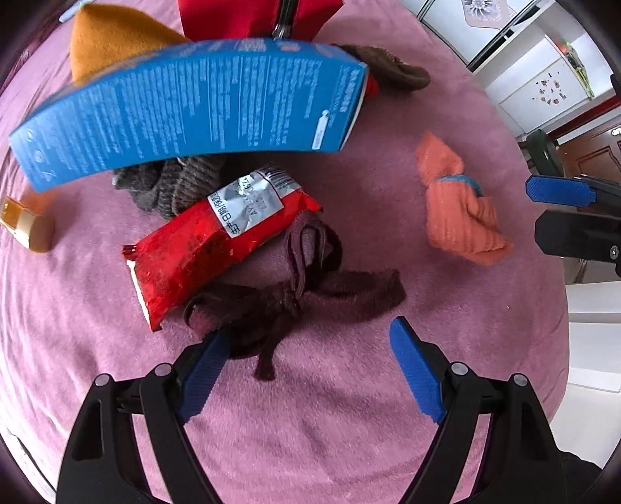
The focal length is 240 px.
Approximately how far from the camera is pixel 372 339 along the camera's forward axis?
0.412 feet

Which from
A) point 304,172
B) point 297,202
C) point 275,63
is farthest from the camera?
point 304,172

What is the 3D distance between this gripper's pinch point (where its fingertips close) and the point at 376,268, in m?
0.047

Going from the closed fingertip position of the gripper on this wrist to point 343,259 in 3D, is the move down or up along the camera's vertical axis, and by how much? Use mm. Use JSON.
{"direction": "up", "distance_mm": 35}

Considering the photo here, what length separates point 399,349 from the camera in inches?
3.99

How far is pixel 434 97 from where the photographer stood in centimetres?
16.4

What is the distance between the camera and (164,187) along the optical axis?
0.092m

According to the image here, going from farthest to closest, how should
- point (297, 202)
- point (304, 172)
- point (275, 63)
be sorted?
point (304, 172), point (297, 202), point (275, 63)

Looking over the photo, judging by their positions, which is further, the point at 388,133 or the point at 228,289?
the point at 388,133

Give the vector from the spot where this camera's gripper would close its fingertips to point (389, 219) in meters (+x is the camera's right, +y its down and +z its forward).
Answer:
(0.047, -0.058, 0.006)

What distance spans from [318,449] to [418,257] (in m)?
0.135

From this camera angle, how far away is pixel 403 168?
0.144 m

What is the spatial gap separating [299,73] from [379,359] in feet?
0.468

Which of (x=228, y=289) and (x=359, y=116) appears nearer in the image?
(x=228, y=289)

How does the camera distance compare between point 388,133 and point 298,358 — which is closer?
point 298,358

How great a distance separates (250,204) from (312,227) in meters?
0.030

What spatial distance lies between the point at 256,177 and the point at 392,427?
0.167 meters

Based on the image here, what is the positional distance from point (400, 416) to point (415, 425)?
19mm

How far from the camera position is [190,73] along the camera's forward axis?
5.4cm

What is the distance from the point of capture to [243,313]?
10.7 centimetres

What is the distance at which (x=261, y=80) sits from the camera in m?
0.064

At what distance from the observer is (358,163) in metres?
0.138

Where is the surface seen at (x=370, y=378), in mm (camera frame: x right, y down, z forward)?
(34, 69, 123)

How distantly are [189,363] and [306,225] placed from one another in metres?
0.076

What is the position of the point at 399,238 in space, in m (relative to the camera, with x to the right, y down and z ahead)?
(0.053, -0.012, 0.136)

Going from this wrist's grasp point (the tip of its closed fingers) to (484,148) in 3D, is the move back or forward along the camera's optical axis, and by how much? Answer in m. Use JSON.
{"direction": "forward", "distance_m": 0.038}

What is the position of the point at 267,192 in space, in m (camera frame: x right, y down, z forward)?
(-0.019, -0.029, 0.102)
